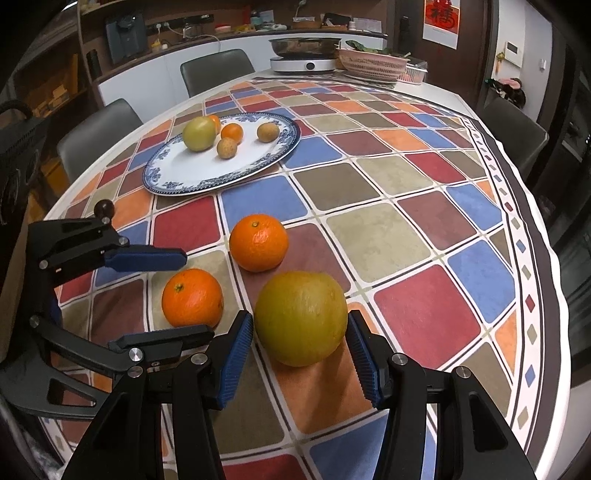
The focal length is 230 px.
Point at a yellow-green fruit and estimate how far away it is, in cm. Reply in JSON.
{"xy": [300, 310], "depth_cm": 9.6}
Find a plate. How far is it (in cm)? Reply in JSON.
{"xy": [175, 170], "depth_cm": 24.8}
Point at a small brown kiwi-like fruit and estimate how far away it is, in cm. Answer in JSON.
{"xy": [267, 132], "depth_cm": 25.6}
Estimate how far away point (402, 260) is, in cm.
16.2
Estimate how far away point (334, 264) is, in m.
0.163
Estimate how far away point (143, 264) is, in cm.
12.6
